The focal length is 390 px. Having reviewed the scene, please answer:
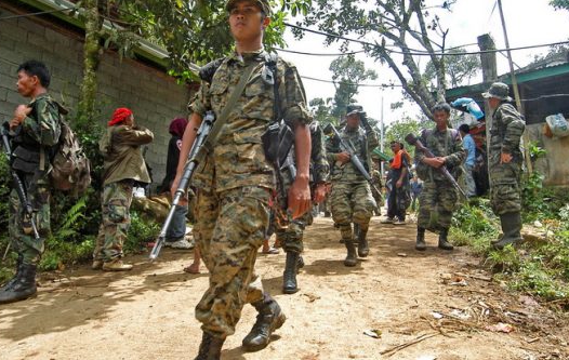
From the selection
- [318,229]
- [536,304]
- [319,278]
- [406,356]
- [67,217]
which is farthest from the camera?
[318,229]

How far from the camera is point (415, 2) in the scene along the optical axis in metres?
13.5

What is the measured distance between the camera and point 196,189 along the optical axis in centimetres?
226

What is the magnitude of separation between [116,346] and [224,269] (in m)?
1.27

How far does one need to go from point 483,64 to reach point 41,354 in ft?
37.7

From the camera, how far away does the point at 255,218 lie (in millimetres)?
2006

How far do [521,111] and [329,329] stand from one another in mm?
10546

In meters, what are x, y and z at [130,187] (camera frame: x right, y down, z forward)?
(-1.94, 0.10, 4.84)

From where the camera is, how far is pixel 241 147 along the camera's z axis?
2126mm

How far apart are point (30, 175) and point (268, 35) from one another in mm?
4770

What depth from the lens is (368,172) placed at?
17.5ft

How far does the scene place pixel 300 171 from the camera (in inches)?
86.9

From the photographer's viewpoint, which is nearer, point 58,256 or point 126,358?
point 126,358

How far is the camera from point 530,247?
4.92 metres

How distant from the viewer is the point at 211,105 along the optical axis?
2.40 m

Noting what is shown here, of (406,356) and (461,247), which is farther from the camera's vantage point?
(461,247)

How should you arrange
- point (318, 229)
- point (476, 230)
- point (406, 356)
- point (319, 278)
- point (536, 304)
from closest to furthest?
1. point (406, 356)
2. point (536, 304)
3. point (319, 278)
4. point (476, 230)
5. point (318, 229)

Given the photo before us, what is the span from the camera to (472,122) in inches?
408

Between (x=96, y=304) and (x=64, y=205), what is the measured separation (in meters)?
2.40

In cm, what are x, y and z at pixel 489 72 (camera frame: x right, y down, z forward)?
(530, -275, 1042)

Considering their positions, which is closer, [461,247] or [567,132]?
[461,247]

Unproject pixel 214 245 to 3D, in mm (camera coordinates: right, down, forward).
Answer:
(-356, 337, 1956)

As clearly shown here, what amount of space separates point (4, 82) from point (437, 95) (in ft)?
35.6
